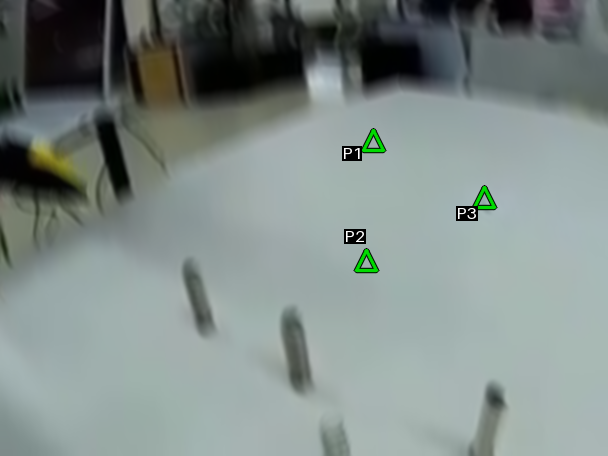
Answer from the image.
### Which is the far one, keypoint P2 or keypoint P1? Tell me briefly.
Farther: keypoint P1

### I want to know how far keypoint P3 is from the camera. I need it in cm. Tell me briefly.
The depth is 58.4 centimeters.

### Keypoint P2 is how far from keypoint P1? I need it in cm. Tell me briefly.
39.7 centimeters or so.

